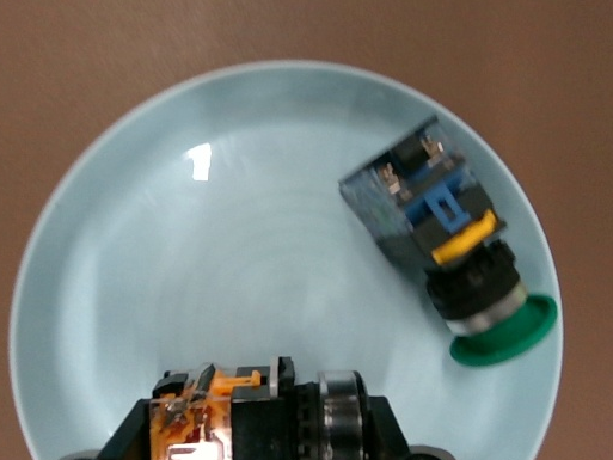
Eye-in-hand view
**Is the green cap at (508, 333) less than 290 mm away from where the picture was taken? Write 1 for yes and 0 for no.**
1

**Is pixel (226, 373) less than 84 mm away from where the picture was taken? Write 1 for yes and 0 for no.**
0

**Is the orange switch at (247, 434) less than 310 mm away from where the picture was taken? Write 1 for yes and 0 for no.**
1

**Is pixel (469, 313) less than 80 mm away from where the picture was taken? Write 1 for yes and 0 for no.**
0

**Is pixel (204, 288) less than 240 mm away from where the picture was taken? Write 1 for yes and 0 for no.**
1

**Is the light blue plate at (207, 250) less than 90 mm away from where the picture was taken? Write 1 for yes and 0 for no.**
0

